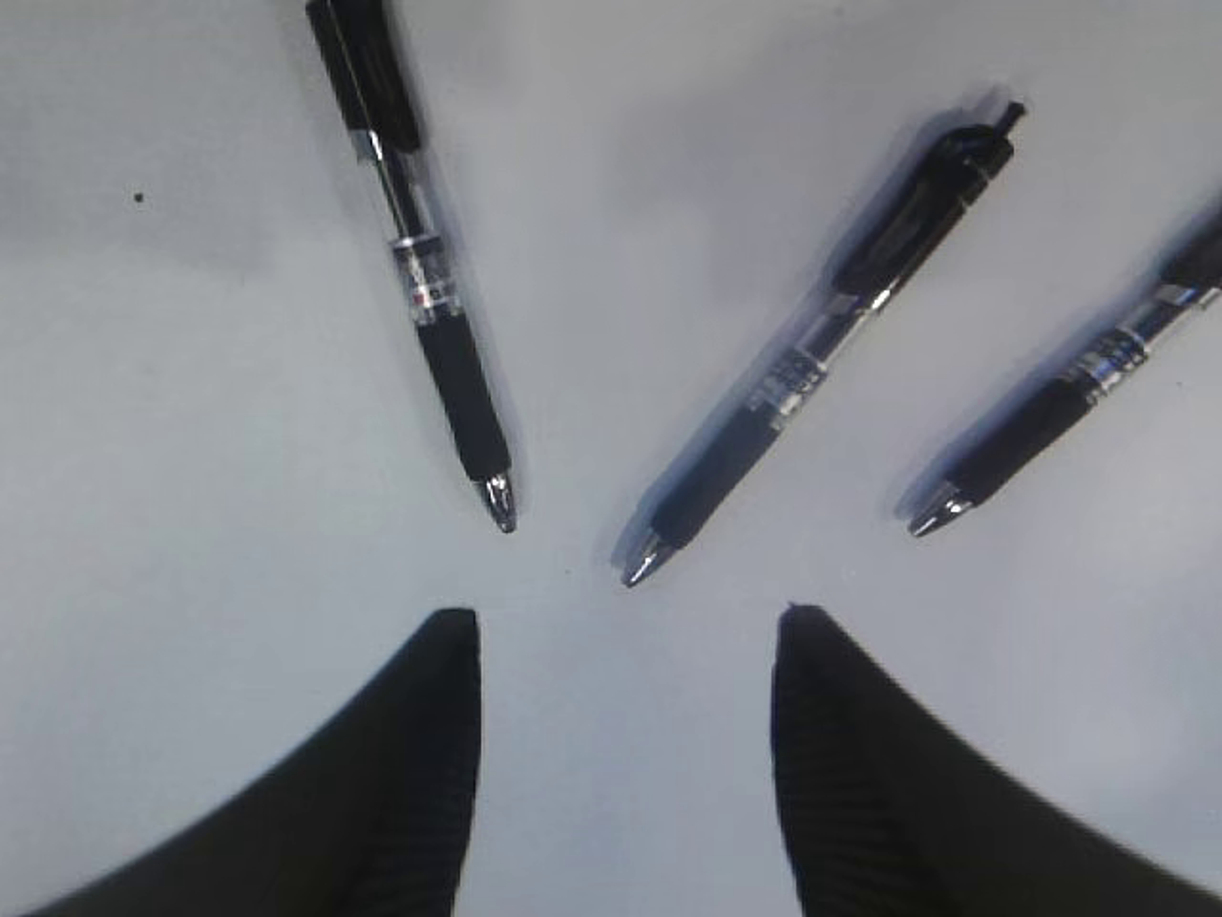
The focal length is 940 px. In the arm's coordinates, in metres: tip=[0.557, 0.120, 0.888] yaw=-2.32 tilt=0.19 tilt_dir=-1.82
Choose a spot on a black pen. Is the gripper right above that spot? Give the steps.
Black pen: pixel (1190, 281)
Going straight down, the gripper lands at: (548, 429)
Offset right in the picture: about 0.160 m
Offset up in the picture: about 0.035 m
Picture right, in the arm's axes = (cos(yaw), sin(yaw)) = (cos(-2.32), sin(-2.32)) = (-0.681, -0.732)
Picture up, in the arm's axes = (-sin(yaw), cos(yaw)) = (0.732, -0.681)
Move = offset right * picture right + offset up * picture up = 0.160 * (-0.681, -0.732) + 0.035 * (0.732, -0.681) = (-0.083, -0.141) m
Goal = tip + move = (0.557, 0.120) + (-0.083, -0.141) = (0.474, -0.021) m
Length of the move = sqrt((-0.083)^2 + (-0.141)^2) = 0.164 m
Lined up (within 0.02 m)? 0.164 >= 0.02, so no
